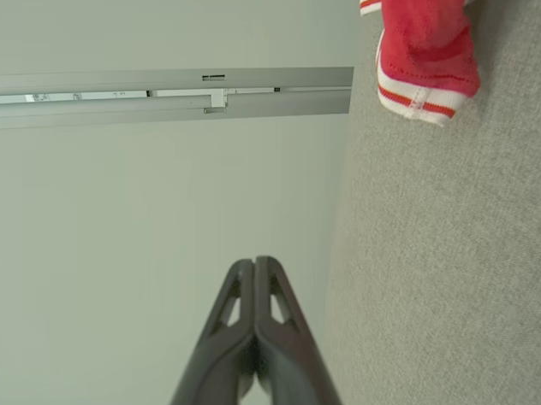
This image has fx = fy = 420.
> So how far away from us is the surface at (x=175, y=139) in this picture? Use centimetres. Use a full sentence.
In camera coordinates, the surface at (x=175, y=139) has a depth of 69.8 centimetres.
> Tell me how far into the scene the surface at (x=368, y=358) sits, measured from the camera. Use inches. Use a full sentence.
Along the camera's viewing axis, the surface at (x=368, y=358) is 13.8 inches out.
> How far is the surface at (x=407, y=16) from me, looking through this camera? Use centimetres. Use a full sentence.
From where the picture was taken, the surface at (x=407, y=16) is about 18.1 centimetres away.
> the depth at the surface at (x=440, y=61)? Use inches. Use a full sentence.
From the viewpoint of this photo, the surface at (x=440, y=61) is 7.4 inches away.
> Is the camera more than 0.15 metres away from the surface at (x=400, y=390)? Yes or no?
Yes
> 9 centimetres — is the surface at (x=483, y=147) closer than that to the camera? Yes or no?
No
